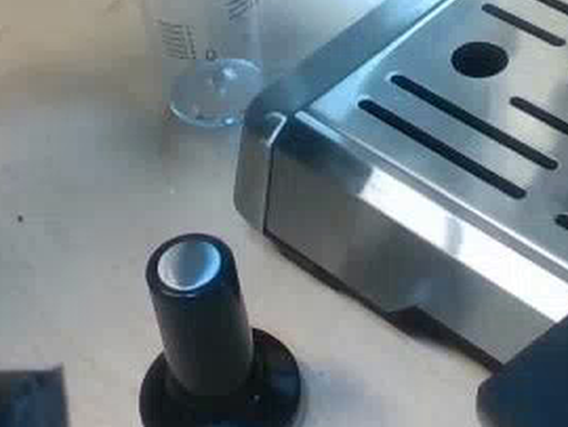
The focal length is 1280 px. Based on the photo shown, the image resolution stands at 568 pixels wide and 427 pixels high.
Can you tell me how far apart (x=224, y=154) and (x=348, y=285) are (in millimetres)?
92

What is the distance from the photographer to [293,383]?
39.9cm

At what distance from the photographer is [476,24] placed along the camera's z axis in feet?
1.425

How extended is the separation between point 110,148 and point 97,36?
0.070 m

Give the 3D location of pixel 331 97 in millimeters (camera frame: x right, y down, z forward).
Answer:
(15, -38, 416)

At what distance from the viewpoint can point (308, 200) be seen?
0.410 metres

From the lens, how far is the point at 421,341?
0.416 m

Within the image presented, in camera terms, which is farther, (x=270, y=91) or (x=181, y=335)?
(x=270, y=91)

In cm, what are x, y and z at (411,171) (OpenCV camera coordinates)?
(3.9, -1.3, 39.0)

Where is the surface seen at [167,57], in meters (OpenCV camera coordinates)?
(-0.043, -0.058, 0.478)

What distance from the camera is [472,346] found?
1.352ft

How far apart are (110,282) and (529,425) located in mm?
260

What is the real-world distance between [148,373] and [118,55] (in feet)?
0.575

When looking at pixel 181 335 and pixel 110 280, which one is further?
pixel 110 280

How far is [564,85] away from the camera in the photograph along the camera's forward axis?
0.409m

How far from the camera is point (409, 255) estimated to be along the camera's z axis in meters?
0.388

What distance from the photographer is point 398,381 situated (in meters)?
0.406

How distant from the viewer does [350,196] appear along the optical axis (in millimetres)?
395

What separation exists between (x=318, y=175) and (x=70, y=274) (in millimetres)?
105

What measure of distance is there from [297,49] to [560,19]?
127 millimetres
